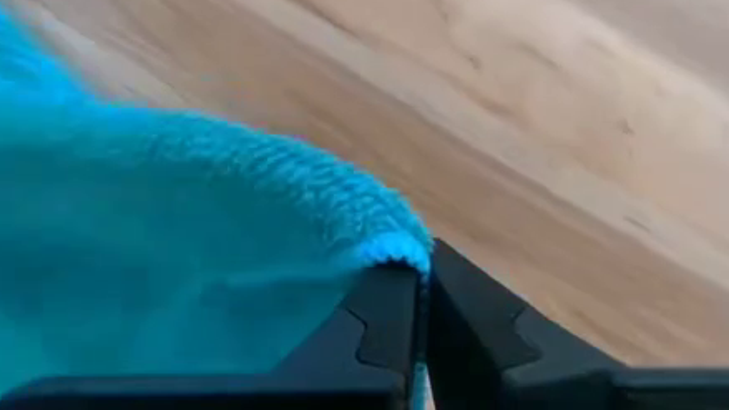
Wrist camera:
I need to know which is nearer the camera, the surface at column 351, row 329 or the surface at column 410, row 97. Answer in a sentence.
The surface at column 351, row 329 sits closer.
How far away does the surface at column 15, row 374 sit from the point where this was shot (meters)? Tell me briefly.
Depth: 0.188 meters.
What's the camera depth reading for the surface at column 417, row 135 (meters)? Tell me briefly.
Somewhere near 0.183 meters.
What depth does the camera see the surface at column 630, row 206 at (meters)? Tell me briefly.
About 0.187 meters from the camera.
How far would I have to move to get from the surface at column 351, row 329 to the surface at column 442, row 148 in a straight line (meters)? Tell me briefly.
0.123 meters or so.
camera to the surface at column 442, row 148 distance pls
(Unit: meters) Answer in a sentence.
Its depth is about 0.183 meters.
